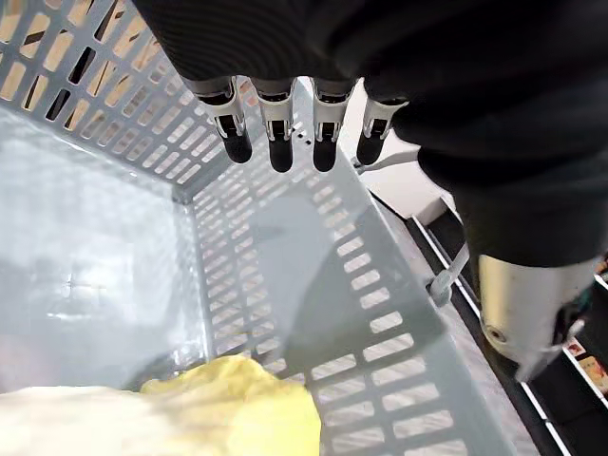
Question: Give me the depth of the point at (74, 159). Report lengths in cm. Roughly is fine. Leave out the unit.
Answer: 25

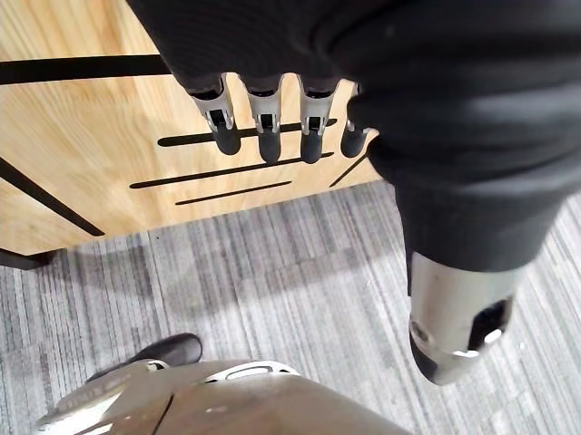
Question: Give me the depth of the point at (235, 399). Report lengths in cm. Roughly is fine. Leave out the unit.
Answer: 16

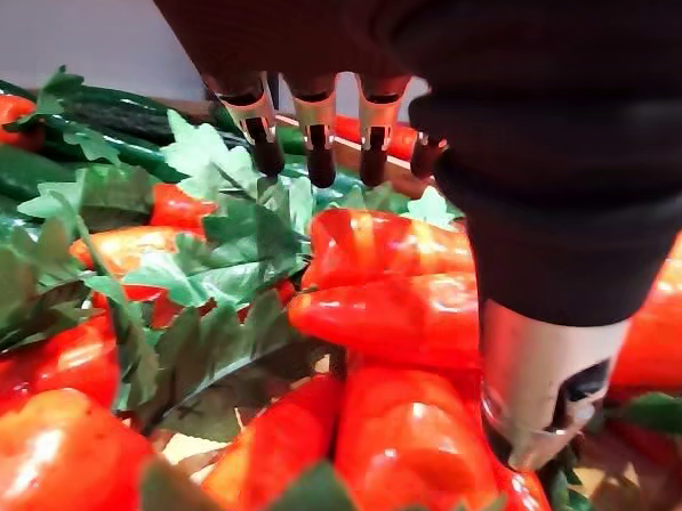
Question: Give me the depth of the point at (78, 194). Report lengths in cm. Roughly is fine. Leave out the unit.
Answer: 18

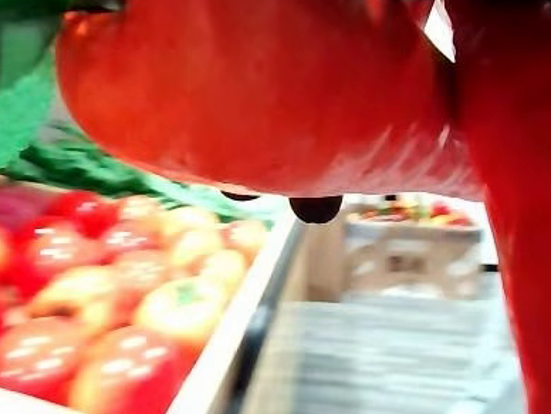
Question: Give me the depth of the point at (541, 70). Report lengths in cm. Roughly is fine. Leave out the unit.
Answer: 7

